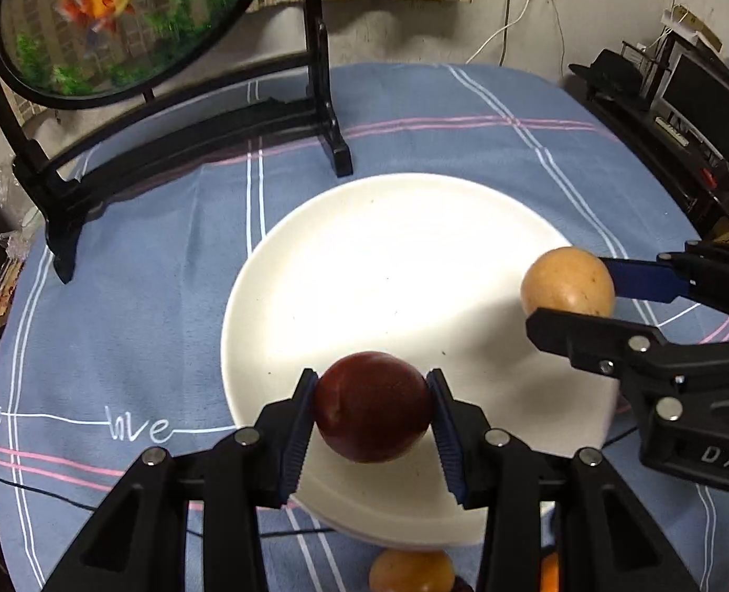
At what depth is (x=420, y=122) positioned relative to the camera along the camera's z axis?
1.058 feet

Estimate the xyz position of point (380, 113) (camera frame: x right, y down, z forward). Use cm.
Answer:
(1.8, -21.5, 33.7)

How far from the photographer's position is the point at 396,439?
3.82 inches

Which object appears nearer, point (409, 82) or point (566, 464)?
point (566, 464)

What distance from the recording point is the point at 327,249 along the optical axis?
22.8cm

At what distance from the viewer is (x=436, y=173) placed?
284 millimetres

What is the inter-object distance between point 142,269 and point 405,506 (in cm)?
27.4

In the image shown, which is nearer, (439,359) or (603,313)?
(603,313)

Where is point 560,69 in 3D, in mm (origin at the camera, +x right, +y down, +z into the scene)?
(735, -856, 818)

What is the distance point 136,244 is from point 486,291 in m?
0.314

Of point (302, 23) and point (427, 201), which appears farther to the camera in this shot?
point (302, 23)

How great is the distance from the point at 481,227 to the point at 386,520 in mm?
211

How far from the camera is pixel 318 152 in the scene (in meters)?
0.316

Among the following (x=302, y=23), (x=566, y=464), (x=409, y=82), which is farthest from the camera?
(x=302, y=23)

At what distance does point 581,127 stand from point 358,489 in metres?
0.495

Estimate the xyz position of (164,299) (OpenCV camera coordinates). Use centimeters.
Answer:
(-16.0, 0.3, 22.2)

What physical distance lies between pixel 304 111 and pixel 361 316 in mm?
230

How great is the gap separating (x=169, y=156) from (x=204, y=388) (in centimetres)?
24.6

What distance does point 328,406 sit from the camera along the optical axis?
0.327 ft

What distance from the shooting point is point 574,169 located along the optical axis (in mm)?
282

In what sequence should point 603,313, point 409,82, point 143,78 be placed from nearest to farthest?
1. point 603,313
2. point 143,78
3. point 409,82

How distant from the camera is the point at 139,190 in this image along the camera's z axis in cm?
29.7

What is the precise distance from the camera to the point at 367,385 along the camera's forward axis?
0.331 ft
